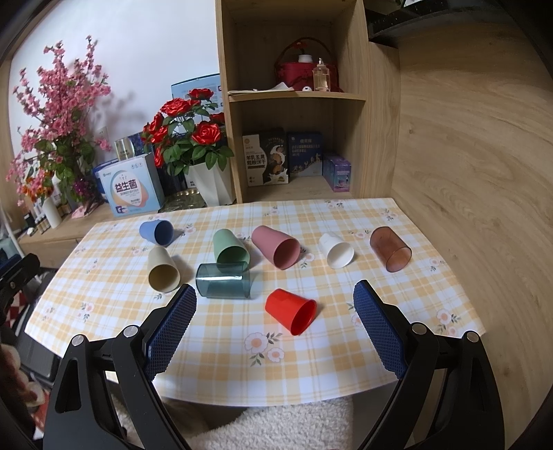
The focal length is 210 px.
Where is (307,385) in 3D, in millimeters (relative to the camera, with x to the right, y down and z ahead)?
(50, 224, 248)

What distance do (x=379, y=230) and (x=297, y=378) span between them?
1.171ft

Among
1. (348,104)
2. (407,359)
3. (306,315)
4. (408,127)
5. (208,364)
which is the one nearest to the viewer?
(407,359)

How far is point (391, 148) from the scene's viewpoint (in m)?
0.602

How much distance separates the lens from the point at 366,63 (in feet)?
1.495

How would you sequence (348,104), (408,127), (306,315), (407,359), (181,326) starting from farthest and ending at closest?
(348,104) → (408,127) → (306,315) → (181,326) → (407,359)

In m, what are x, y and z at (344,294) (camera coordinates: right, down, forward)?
(0.137, 0.123, 0.385)

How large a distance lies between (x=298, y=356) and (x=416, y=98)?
695 millimetres

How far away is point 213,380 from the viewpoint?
0.846 feet

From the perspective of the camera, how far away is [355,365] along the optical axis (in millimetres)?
264

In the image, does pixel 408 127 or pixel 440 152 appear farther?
pixel 408 127

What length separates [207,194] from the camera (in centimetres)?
71.2

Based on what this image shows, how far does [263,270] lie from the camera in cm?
45.6

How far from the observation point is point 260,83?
741mm

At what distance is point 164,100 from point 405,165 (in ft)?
3.463

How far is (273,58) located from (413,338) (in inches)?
38.21

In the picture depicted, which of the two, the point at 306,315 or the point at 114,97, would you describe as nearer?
the point at 306,315

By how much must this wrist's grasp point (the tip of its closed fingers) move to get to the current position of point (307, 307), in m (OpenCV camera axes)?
(0.055, 0.092, 0.207)

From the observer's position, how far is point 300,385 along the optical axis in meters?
0.249

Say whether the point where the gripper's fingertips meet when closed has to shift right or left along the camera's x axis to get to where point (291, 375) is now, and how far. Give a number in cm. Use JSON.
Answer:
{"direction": "right", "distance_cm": 2.6}

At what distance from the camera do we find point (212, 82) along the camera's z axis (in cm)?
70.0

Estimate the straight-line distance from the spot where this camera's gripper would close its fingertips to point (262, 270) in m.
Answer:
0.330

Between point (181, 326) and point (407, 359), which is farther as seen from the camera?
point (181, 326)

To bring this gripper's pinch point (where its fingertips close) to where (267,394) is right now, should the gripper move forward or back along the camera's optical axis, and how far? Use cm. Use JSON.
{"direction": "forward", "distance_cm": 11.2}

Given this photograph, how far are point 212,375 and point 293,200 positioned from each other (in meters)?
0.580

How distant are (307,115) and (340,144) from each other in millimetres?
203

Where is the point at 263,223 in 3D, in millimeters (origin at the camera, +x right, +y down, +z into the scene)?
(-26, -18, 608)
